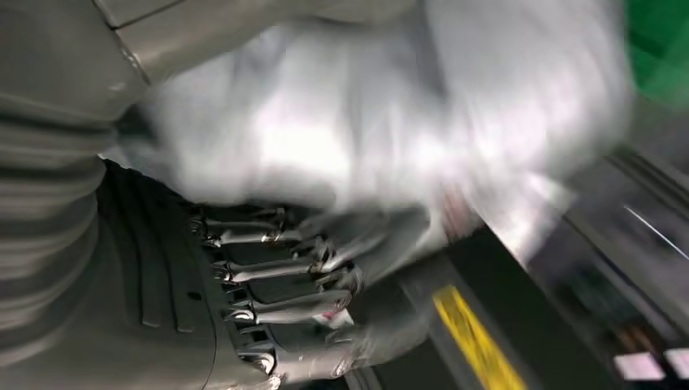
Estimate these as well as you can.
Between point column 522, row 361 and point column 448, row 372, how far is it, in inches? Leave out the unit.
=> 2.0
How far does point column 493, row 350 lie from the point of view of this shot, in inches? Leave out the unit.
=> 9.8
dist point column 546, row 333 to point column 566, row 340, in inches? Leave out the unit.
=> 0.5
What is the true 3D distance from point column 517, row 328 to point column 452, row 340, in inches? Leave out the unit.
=> 1.8
How far is point column 522, row 361 from me, looking through this camera, in inches? Leave out the unit.
=> 9.5
Estimate the distance from the camera to point column 546, row 333. Report lengths in inches. Leave out the unit.
=> 9.6
